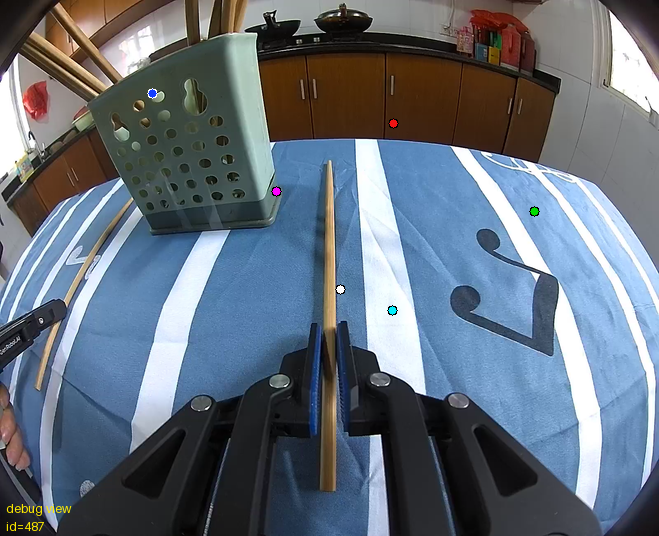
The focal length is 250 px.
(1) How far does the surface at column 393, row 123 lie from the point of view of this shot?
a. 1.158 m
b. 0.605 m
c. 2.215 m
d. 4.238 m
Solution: a.
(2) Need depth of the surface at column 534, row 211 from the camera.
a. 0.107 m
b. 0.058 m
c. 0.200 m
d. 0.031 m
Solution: c.
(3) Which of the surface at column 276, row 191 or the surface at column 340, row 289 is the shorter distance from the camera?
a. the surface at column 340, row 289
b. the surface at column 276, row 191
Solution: a.
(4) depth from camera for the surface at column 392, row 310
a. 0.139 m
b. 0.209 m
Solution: a.
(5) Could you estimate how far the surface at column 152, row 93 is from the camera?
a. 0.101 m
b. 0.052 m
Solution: a.
